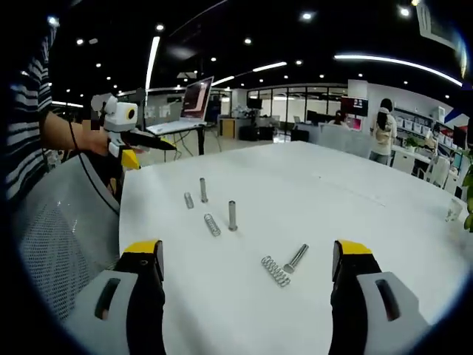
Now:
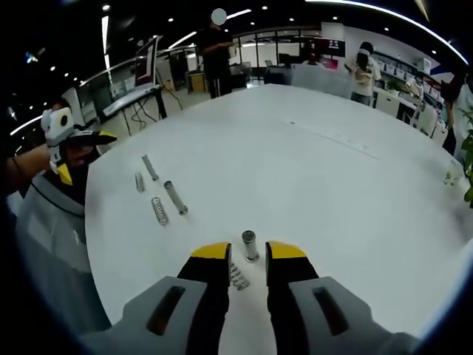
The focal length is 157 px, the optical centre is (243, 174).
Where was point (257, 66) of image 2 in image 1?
[285, 120]
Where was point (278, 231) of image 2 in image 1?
[310, 249]
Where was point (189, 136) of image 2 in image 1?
[233, 175]
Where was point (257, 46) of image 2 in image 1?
[288, 101]
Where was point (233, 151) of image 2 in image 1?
[274, 193]
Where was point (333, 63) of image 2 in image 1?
[356, 123]
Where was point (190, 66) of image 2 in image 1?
[222, 110]
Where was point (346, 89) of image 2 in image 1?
[367, 148]
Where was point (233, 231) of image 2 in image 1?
[276, 247]
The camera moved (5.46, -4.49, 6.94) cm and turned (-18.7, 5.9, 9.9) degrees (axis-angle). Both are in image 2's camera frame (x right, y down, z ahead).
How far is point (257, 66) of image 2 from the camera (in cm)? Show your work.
Same point in image 1: (285, 120)
Lens distortion: too large to triangulate
Depth by eye ~ 473.2 cm
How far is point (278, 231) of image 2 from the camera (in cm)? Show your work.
Same point in image 1: (310, 249)
Lens distortion: too large to triangulate
Depth by eye ~ 18.5 cm
